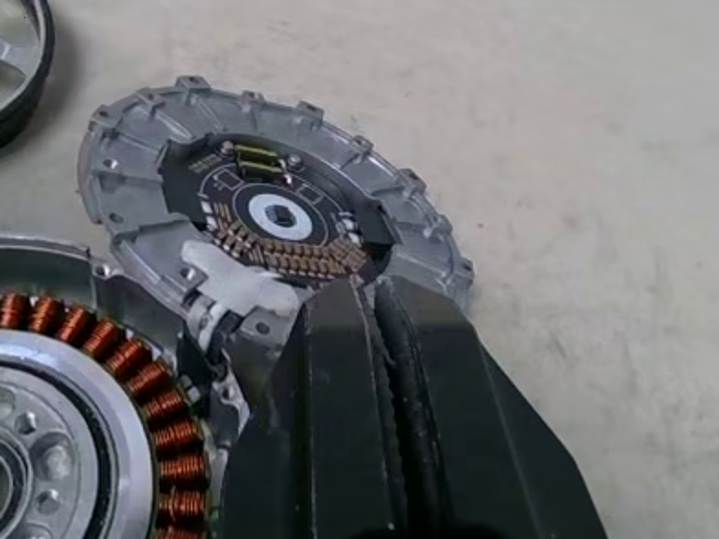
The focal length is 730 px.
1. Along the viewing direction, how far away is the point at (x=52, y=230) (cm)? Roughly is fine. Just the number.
16
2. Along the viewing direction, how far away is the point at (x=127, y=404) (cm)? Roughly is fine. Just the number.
12
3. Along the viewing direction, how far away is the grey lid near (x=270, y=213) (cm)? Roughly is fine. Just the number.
16
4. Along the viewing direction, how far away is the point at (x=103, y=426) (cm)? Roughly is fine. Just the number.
11
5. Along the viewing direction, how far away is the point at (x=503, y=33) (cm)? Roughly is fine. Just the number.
25
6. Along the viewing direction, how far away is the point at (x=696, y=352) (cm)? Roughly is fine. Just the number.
18
